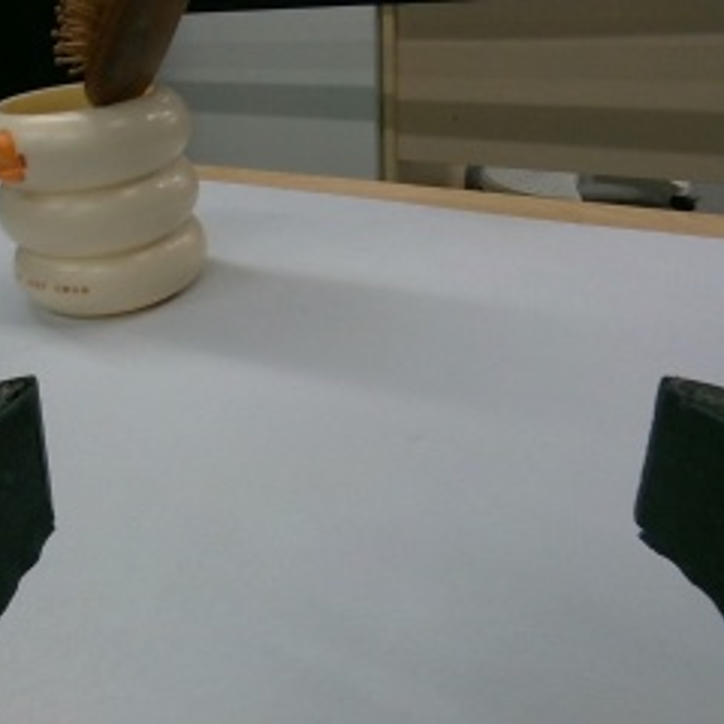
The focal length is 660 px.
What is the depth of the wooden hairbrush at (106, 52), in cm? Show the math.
True span ≈ 4.6 cm
Endpoints: (55, 52), (164, 52)
Apparent span = 164 - 55 = 109 px
Distance from the camera = focal length * true span / apparent span = 660 * 4.6 / 109 = 27.9 cm
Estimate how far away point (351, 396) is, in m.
0.26
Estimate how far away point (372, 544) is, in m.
0.19
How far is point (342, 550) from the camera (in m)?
0.19
